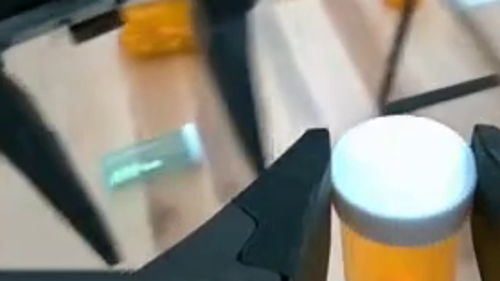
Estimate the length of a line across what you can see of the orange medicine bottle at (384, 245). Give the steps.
Real span ≈ 1.9 cm
Opposite edges: (342, 245), (457, 245)
Span in the image = 457 - 342 = 115 px
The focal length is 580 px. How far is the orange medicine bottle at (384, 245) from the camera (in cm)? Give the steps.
Distance = focal length · real span / span in the image = 580 · 1.9 / 115 = 9.6 cm
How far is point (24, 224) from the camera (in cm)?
35.2
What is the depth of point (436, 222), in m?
0.09
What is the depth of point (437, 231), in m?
0.09
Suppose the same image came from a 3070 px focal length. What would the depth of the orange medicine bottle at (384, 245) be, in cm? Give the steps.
Distance = focal length · real span / span in the image = 3070 · 1.9 / 115 = 50.7 cm
